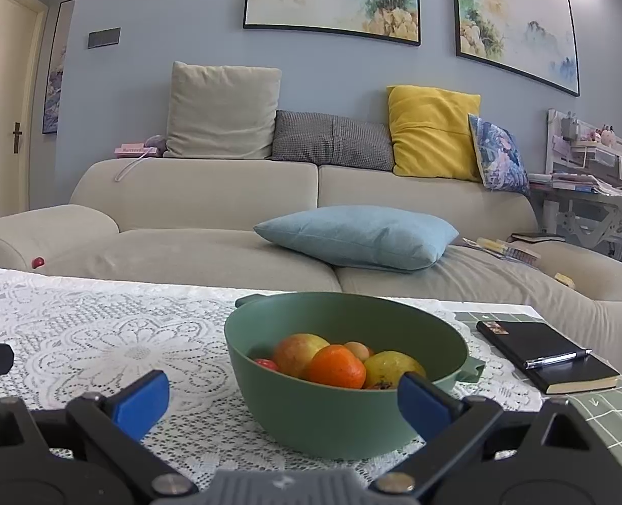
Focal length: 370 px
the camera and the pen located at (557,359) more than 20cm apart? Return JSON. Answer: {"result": true}
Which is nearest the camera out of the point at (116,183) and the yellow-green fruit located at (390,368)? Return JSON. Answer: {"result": "yellow-green fruit located at (390,368)"}
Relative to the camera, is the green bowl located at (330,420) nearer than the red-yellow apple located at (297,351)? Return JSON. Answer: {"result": true}
